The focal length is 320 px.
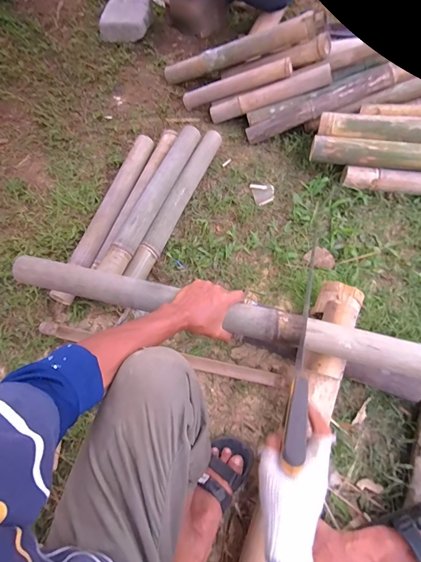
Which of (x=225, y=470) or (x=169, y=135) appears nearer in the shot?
(x=225, y=470)

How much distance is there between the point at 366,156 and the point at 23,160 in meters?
1.156

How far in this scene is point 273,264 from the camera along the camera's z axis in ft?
3.021

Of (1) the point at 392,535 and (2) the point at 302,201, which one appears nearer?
(1) the point at 392,535

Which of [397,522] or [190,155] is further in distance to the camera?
[190,155]

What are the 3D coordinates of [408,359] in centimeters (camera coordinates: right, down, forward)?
(33.7, 13.3, 54.8)

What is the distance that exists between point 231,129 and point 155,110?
0.323m

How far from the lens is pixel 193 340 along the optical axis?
85.8 cm

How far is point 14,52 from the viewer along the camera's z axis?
58.68 inches

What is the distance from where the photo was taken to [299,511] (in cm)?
36.9

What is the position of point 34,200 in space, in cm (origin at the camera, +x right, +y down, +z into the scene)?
(-58.0, -26.5, 105.8)

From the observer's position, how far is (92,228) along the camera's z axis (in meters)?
0.946

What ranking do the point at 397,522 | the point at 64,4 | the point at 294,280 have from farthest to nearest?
the point at 64,4 → the point at 294,280 → the point at 397,522

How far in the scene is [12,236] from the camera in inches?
39.45

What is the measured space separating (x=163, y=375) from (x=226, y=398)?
426 mm

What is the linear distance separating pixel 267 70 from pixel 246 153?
0.273m

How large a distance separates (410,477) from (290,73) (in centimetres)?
115.1

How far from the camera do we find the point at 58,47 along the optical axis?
1470 mm

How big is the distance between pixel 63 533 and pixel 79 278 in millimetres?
428

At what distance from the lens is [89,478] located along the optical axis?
0.412 metres

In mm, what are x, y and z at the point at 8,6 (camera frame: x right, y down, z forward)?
(-1023, -1385, 1622)

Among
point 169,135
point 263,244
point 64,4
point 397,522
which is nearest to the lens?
point 397,522

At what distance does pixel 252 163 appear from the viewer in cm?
108.7
